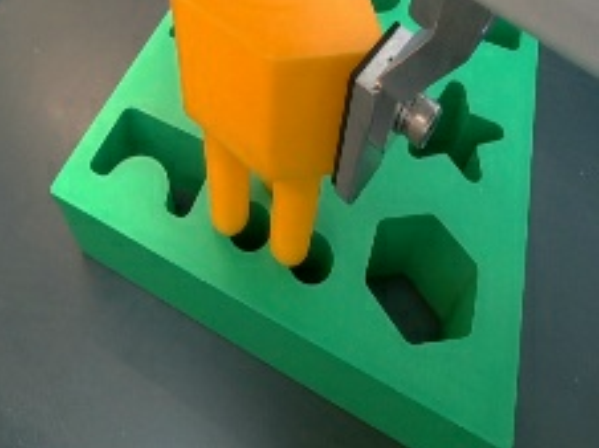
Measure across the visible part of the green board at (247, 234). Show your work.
True size ≈ 23.4 cm
Edge pixels: (70, 224), (523, 250)
Size in pixels = √((523 - 70)² + (250 - 224)²) = 454 px
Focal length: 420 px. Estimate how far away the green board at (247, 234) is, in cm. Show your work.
Depth = focal length × true size / size in pixels = 420 × 23.4 / 454 = 21.6 cm
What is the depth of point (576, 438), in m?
0.206
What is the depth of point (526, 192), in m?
0.212
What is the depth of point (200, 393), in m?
0.219
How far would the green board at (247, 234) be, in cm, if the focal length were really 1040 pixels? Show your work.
Depth = focal length × true size / size in pixels = 1040 × 23.4 / 454 = 53.6 cm
